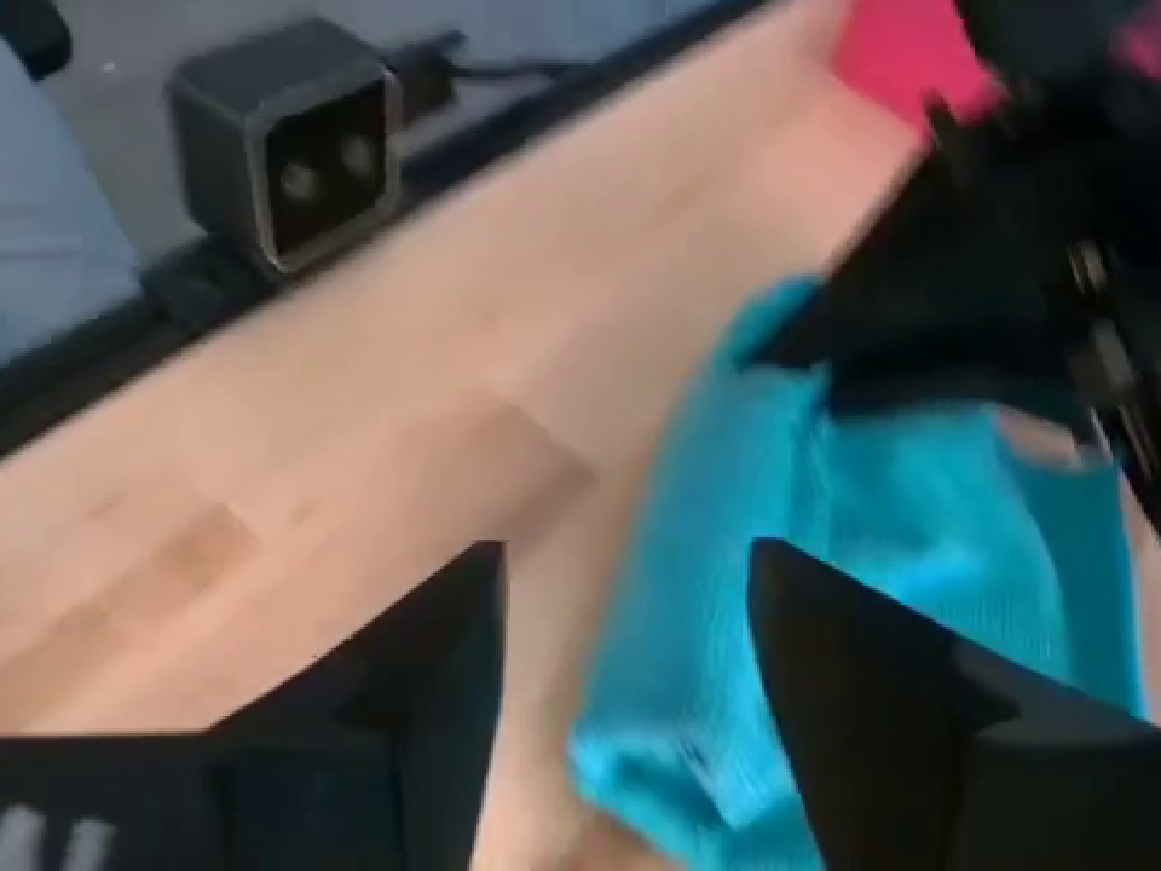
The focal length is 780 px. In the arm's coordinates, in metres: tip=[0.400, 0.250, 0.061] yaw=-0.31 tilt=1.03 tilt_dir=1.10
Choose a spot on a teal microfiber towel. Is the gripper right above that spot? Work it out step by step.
Teal microfiber towel: pixel (980, 533)
Where the gripper would land: (533, 718)
Gap right in the image ≈ 0.110 m
Gap up in the image ≈ 0.050 m
Image right, in the arm's axes = (cos(yaw), sin(yaw)) = (cos(-0.31), sin(-0.31)) = (0.952, -0.305)
Image up, in the arm's axes = (-sin(yaw), cos(yaw)) = (0.305, 0.952)
Move = gap right × image right + gap up × image up = 0.110 × (0.952, -0.305) + 0.050 × (0.305, 0.952) = (0.120, 0.014) m
New position = tip + move = (0.400, 0.250) + (0.120, 0.014) = (0.520, 0.264) m
Length of the move = √(0.120² + 0.014²) = 0.121 m
Lined up (within 0.02 m)? 0.121 ≥ 0.02, so no
